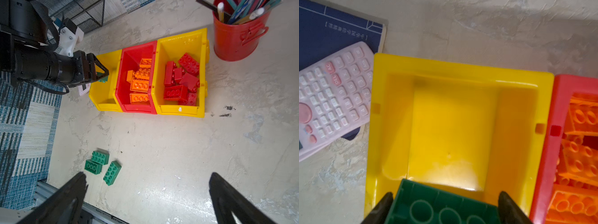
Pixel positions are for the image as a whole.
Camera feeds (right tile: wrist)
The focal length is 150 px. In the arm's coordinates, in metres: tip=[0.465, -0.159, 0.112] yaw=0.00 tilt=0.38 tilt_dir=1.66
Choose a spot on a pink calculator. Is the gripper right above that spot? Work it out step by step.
Pink calculator: pixel (308, 109)
Going straight down, the gripper lands at: (446, 149)
Error right in the image ~ -0.147 m
Error up in the image ~ 0.049 m
Image right, in the arm's axes = (cos(yaw), sin(yaw)) = (cos(0.00), sin(0.00)) = (1.000, 0.000)
Image up, in the arm's axes = (-sin(yaw), cos(yaw)) = (0.000, 1.000)
Move = error right * image right + error up * image up = -0.147 * (1.000, 0.000) + 0.049 * (0.000, 1.000) = (-0.147, 0.049) m
Goal = tip + move = (0.465, -0.159) + (-0.147, 0.049) = (0.318, -0.110) m
Distance to move = sqrt((-0.147)**2 + 0.049**2) = 0.155 m
Lined up (within 0.02 m)? 0.155 >= 0.02, so no
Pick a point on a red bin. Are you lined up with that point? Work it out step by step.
Red bin: pixel (550, 169)
Going straight down, the gripper lands at: (446, 149)
Error right in the image ~ 0.074 m
Error up in the image ~ 0.013 m, ignoring height (the point only appears below the landing spot because of the viewpoint)
Image right, in the arm's axes = (cos(yaw), sin(yaw)) = (cos(0.00), sin(0.00)) = (1.000, 0.000)
Image up, in the arm's axes = (-sin(yaw), cos(yaw)) = (0.000, 1.000)
Move = error right * image right + error up * image up = 0.074 * (1.000, 0.000) + 0.013 * (0.000, 1.000) = (0.074, 0.013) m
Goal = tip + move = (0.465, -0.159) + (0.074, 0.013) = (0.539, -0.146) m
Distance to move = sqrt(0.074**2 + 0.013**2) = 0.075 m
Lined up (within 0.02 m)? 0.075 >= 0.02, so no
